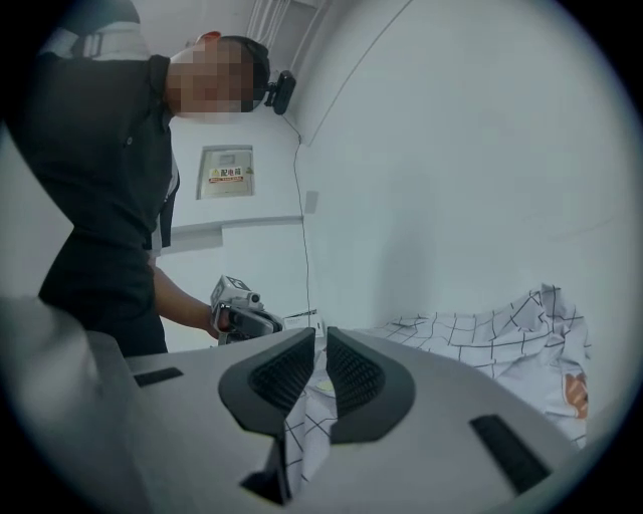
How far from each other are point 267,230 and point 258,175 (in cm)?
49.8

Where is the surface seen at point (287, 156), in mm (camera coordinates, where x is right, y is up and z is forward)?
(-344, 950, 1278)

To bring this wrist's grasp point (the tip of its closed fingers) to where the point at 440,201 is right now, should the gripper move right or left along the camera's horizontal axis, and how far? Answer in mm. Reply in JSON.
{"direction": "right", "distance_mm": 403}

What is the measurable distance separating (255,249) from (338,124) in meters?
1.073

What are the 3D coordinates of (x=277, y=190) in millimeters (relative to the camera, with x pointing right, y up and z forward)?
(-391, 554, 1200)

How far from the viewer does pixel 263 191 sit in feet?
3.782

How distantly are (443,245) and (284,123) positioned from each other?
185.4 cm

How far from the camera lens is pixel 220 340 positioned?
23.3 cm

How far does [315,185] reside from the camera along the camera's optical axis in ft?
3.819

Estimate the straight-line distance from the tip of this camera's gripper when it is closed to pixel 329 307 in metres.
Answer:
1.119

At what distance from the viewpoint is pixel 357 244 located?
836 mm

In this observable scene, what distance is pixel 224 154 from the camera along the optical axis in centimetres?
107.2

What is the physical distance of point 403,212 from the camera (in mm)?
564

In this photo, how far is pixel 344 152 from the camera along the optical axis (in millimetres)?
820

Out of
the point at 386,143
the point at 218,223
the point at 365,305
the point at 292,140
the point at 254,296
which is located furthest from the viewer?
the point at 292,140

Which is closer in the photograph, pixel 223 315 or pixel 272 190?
pixel 223 315

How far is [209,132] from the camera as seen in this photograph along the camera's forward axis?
0.987 metres

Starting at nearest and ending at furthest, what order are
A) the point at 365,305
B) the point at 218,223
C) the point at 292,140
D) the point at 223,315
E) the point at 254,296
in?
the point at 223,315, the point at 254,296, the point at 365,305, the point at 218,223, the point at 292,140

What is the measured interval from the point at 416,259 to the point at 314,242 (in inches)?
33.54

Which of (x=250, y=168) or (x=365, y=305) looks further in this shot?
(x=250, y=168)

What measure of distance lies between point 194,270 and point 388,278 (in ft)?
4.439

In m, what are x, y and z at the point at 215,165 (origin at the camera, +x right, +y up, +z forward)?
(-0.937, 0.783, 1.033)

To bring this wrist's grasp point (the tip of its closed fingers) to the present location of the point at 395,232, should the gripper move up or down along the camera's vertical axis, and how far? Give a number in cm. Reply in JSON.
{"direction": "up", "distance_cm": 15.2}

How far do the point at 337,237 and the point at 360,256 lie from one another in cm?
24.0

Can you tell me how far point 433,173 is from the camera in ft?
1.393

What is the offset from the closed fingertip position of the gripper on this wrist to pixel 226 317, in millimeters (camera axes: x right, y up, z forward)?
(-170, -60, 131)

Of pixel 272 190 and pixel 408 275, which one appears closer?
pixel 408 275
